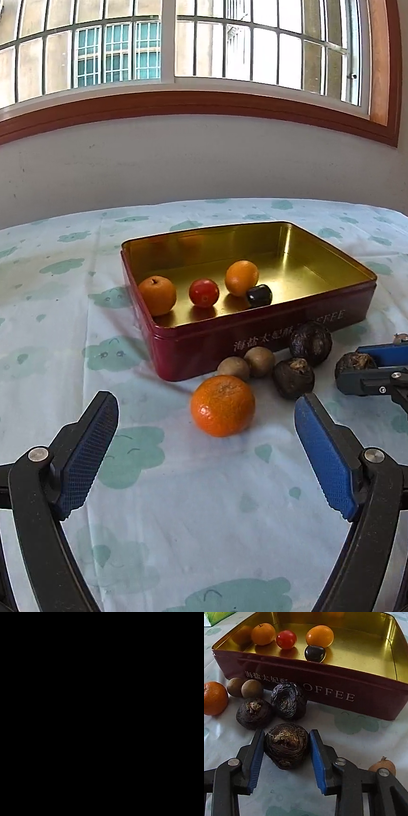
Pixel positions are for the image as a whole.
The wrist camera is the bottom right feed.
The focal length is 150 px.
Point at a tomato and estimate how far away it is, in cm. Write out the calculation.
Position in the image: (286, 639)
Edge pixels: (277, 635), (295, 644)
Span in the image = √((295 - 277)² + (644 - 635)²) = 20 px
Real span ≈ 3.0 cm
Depth = focal length · real span / span in the image = 150 · 3.0 / 20 = 22.5 cm
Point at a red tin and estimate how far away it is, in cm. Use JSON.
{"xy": [336, 698], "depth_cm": 13.7}
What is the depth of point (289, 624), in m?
0.282
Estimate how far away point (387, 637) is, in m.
0.205
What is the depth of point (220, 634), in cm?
33.1
